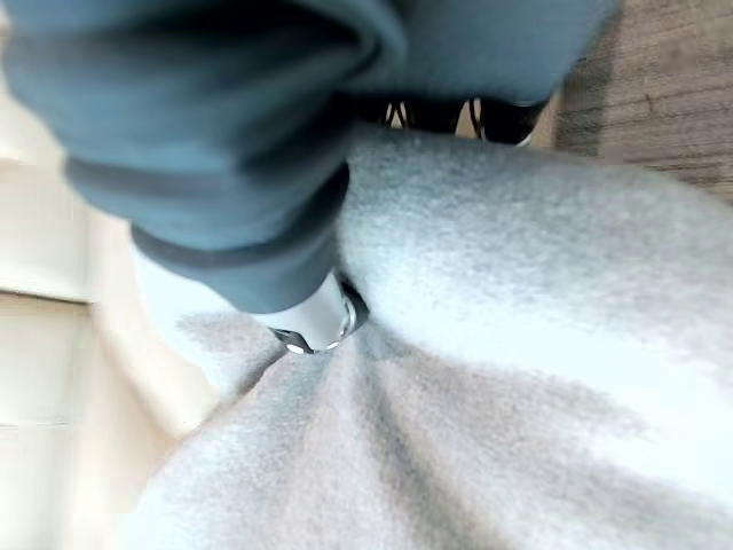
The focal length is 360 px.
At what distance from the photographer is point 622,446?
77 millimetres

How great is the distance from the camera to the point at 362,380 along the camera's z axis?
0.101 meters

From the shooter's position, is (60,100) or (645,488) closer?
(60,100)

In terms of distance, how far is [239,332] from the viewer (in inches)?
4.54

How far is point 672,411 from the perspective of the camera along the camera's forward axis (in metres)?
0.071

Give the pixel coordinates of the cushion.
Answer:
(515,345)

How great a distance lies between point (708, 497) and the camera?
7.2 centimetres

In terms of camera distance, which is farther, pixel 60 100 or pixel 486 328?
pixel 486 328

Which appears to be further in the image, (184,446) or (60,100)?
(184,446)

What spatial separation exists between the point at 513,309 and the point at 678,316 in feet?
0.091

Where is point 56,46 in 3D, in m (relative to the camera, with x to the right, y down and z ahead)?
(-0.031, -0.026, 0.038)

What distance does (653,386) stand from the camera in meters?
0.071

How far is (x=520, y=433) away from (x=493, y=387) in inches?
0.45

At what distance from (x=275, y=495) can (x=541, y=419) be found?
0.071m

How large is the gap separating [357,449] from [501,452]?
0.116 ft

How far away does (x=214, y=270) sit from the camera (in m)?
0.064

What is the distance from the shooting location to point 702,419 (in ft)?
0.225

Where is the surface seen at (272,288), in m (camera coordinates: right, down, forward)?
(-0.015, -0.001, 0.072)
